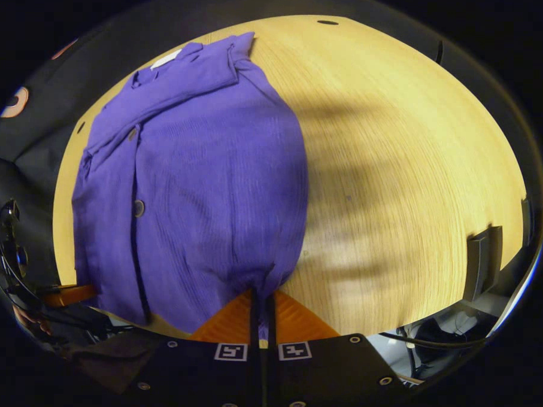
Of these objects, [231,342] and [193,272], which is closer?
[231,342]

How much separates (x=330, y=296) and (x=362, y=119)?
0.583 ft

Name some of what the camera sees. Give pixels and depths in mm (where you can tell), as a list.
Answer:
- dark block [481, 260]
- button [139, 207]: 169 mm

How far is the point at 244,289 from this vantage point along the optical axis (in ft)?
0.45

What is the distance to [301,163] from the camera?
15.3 cm

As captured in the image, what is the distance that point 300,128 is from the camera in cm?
15.9

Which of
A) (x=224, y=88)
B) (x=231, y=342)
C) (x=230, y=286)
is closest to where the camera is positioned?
(x=231, y=342)

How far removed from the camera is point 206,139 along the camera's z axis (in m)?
0.17

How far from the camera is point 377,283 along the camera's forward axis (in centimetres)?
12.3

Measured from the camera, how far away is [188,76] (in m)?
0.21

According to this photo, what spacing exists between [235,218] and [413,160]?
16.9cm

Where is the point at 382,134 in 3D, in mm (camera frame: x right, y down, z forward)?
(103, -73, 146)

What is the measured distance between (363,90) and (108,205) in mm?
341

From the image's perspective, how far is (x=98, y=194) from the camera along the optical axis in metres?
0.19

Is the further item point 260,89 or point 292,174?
point 260,89

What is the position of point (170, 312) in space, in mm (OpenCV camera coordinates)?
(-97, 121, 142)

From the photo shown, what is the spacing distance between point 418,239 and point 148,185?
0.26m

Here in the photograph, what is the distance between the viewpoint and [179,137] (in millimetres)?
178
